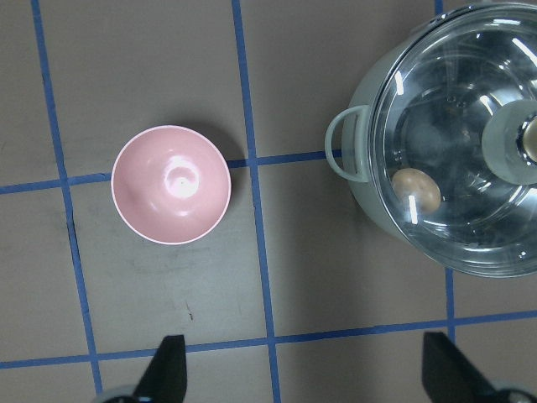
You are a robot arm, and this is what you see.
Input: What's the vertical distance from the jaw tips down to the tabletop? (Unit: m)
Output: 0.340 m
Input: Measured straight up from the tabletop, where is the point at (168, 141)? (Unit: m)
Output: 0.027 m
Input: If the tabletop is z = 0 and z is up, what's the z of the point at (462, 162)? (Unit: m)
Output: 0.043 m
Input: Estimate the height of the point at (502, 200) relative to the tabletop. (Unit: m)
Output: 0.069 m
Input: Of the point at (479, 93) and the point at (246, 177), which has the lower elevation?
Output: the point at (246, 177)
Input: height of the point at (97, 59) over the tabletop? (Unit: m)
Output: 0.000 m
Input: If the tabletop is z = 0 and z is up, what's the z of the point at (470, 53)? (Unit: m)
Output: 0.076 m
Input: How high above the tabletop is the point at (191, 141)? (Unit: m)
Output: 0.030 m
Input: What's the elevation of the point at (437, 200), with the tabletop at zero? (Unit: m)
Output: 0.075 m
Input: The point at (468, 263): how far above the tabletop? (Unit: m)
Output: 0.130 m
